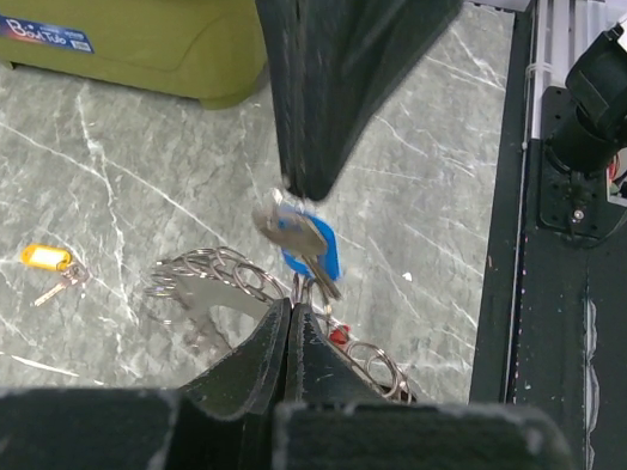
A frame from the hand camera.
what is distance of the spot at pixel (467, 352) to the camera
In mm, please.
I'd estimate 418 mm.

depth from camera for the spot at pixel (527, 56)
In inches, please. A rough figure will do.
That's 24 in.

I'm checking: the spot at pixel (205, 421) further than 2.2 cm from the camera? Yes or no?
Yes

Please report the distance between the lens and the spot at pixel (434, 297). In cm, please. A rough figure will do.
Roughly 44 cm.

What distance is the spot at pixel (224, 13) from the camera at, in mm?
Estimated at 423 mm.

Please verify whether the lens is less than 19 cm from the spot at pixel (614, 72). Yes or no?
No

